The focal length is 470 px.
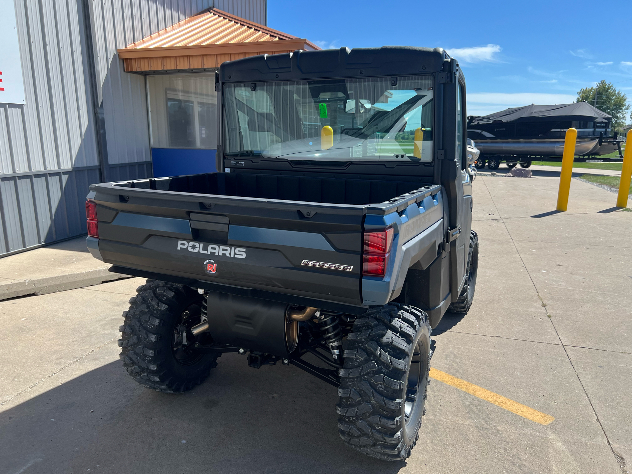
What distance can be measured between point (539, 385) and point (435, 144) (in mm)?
2068

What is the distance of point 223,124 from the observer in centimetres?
390

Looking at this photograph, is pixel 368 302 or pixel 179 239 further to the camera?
pixel 179 239

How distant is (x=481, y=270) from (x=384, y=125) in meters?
4.11

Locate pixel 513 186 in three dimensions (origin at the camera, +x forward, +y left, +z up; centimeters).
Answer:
(1695, -717, 183)

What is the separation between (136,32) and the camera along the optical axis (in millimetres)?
9109

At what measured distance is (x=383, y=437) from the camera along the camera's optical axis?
2.49 m

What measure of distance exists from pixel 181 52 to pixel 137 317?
6514mm

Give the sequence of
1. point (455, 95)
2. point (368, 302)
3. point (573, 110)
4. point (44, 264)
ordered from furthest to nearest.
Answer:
point (573, 110) → point (44, 264) → point (455, 95) → point (368, 302)

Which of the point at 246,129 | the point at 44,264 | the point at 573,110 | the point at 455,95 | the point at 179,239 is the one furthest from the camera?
the point at 573,110

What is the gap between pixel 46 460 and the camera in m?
2.75

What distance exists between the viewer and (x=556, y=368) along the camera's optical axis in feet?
12.8

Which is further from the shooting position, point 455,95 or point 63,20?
point 63,20

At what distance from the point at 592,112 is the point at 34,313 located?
24.3 metres

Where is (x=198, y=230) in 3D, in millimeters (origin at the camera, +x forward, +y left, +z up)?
(2633, 663, 34)

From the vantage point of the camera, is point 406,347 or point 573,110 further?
point 573,110

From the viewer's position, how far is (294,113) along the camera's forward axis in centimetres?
365

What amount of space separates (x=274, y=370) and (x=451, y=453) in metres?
1.58

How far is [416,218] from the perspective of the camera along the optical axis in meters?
2.57

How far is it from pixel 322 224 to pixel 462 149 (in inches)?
83.9

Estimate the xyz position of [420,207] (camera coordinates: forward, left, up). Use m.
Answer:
(2.68, -0.60, 0.17)

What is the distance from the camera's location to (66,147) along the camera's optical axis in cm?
751

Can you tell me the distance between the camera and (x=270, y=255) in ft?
7.95
